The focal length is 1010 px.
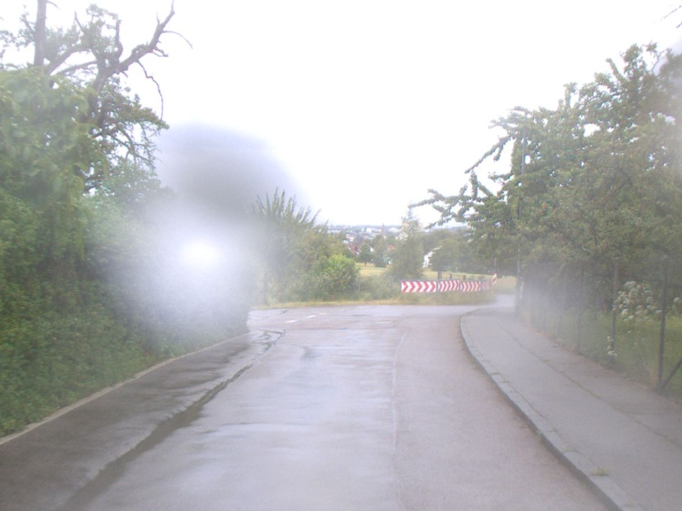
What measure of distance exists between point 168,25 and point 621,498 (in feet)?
50.2

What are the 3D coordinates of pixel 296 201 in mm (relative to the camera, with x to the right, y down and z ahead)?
(-3053, -3506, 69294)

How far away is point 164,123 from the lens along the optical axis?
20.3m

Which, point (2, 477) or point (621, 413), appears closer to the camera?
point (2, 477)

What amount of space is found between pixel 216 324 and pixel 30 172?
11.9 metres

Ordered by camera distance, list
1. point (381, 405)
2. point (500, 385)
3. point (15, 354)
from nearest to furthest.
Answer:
point (15, 354) < point (381, 405) < point (500, 385)

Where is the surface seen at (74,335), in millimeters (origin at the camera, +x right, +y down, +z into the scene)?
(-2735, 783, 10316)

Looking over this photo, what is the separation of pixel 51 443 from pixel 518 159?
2609 centimetres

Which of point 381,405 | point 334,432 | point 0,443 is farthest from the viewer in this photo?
point 381,405

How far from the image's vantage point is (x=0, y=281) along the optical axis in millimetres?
8101

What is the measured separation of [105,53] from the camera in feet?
63.2

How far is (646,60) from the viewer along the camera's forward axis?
1372 centimetres

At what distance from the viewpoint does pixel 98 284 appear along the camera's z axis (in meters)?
11.3

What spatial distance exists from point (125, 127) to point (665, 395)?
12.6 meters

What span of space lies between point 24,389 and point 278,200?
199 ft

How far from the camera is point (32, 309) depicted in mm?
9084

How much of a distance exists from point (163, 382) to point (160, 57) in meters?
9.07

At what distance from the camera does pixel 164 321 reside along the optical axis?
50.2 feet

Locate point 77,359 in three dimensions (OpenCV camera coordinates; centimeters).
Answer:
(-282, 106, 1076)

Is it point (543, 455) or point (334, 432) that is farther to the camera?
point (334, 432)

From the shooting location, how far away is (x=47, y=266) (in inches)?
377

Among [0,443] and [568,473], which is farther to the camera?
[0,443]

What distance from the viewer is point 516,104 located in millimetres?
31371
